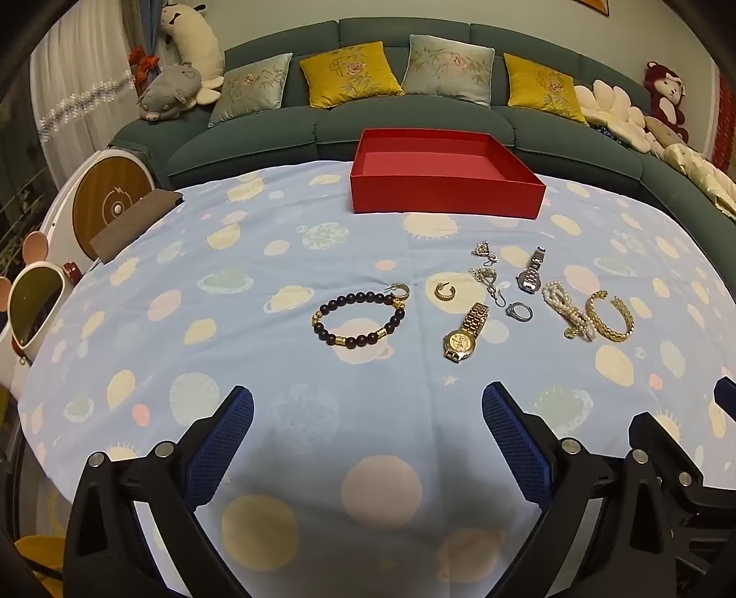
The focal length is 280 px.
Along the camera's viewing axis, point (x=446, y=462) is 0.148 m out.
The distance from the camera to point (x=585, y=187) comes out to 0.396 m.
The 3D distance between point (x=446, y=462) and point (x=260, y=419) comes to 0.124 m.
Point (x=388, y=241) and point (x=288, y=158) differ in depth, and the closer of them is point (x=388, y=241).
Straight-line distance, point (x=388, y=241) to point (x=585, y=187): 0.443 m.
